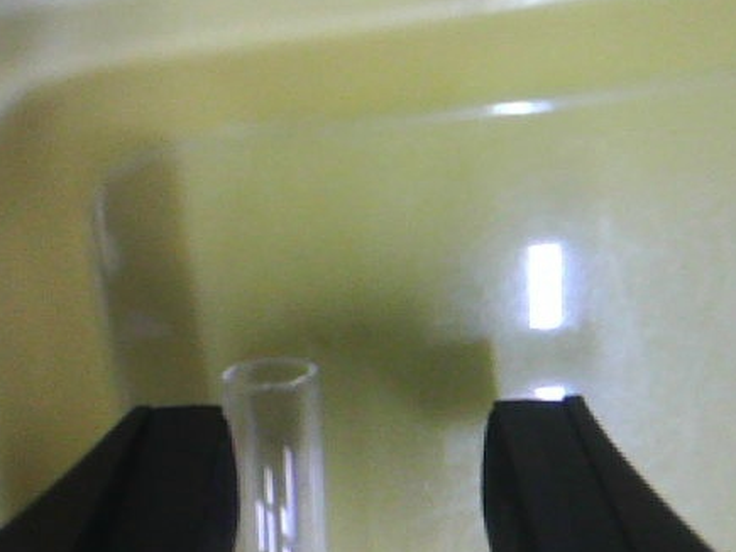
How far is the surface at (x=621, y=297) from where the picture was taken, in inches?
Close to 5.8 inches.
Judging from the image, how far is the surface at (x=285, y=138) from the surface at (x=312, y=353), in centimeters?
Close to 3.7 centimeters.
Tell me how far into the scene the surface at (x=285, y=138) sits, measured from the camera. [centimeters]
It's roughly 13.5 centimeters from the lens.
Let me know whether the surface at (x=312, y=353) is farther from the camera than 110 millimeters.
Yep
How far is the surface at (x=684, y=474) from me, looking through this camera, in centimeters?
Roughly 15.7 centimeters.
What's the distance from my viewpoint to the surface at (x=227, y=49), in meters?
Its depth is about 0.107 meters.
